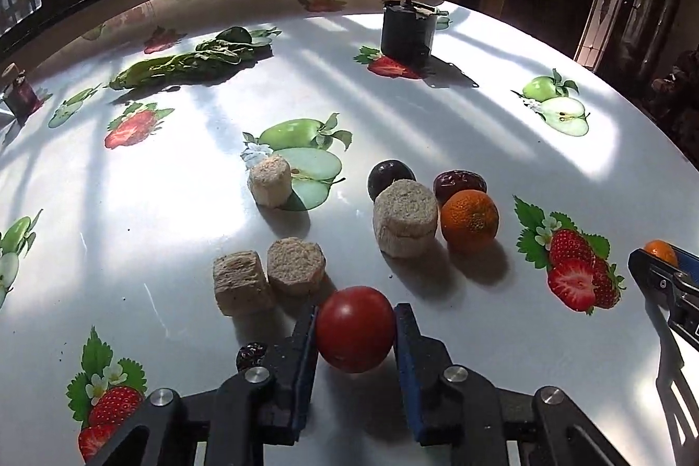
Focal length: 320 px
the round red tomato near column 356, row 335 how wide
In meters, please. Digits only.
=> 0.027
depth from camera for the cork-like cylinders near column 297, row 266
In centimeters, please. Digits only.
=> 14.0
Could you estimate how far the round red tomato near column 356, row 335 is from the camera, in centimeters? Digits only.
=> 9.7
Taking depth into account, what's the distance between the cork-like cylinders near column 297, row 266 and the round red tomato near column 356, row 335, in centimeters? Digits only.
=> 5.2
